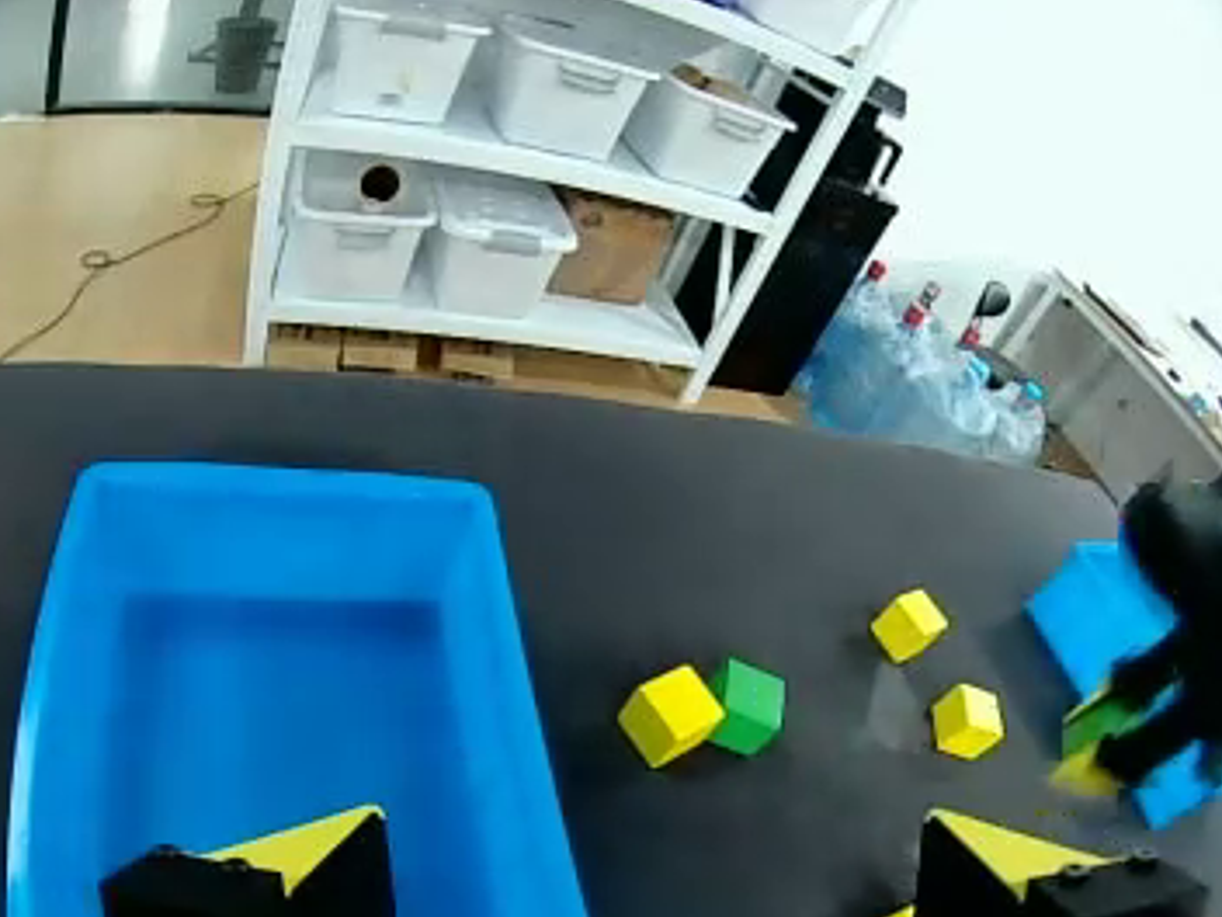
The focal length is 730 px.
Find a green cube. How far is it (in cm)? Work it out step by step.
Position in the image: (751, 696)
Edges: (748, 665), (748, 755)
Apparent size = 755 - 665 = 90 px
Physical size: about 4.3 cm
Distance from the camera = focal length * physical size / apparent size = 730 * 4.3 / 90 = 34.9 cm
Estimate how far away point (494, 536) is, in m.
0.278
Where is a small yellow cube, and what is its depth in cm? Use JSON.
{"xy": [970, 720], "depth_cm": 38.2}
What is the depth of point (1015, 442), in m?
1.781
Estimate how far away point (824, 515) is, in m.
0.506
